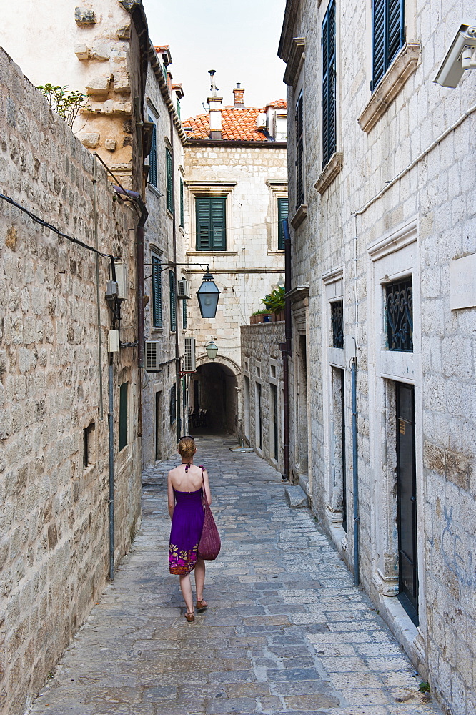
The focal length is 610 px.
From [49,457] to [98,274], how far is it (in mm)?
2094

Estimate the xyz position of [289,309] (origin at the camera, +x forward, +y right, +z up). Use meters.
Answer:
(11.18, 0.93, 0.87)

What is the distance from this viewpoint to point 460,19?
3113mm

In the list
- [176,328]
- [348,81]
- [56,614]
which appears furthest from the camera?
[176,328]

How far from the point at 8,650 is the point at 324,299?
5768 mm

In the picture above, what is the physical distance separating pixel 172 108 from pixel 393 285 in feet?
50.2

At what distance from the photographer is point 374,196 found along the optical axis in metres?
5.04

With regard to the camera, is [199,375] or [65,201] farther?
[199,375]

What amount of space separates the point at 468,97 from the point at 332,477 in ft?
17.6

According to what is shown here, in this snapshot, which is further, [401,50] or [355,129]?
[355,129]

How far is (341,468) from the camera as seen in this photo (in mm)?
7504

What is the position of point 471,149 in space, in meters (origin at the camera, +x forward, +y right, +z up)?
(3.01, 1.15, 1.02)

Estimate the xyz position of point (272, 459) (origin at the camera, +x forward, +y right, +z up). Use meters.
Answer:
(14.49, 0.82, -2.41)

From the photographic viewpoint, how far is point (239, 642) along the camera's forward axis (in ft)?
15.1

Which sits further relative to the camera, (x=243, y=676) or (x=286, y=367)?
(x=286, y=367)

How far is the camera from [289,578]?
6121 millimetres

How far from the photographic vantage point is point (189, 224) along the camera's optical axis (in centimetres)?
2203

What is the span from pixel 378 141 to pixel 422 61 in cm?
117

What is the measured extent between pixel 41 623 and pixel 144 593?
2064mm

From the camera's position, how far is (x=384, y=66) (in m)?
4.69

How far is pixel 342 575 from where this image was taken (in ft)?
20.4

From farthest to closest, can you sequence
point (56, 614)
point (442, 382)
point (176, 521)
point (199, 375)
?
point (199, 375)
point (176, 521)
point (56, 614)
point (442, 382)

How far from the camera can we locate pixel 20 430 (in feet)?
11.3
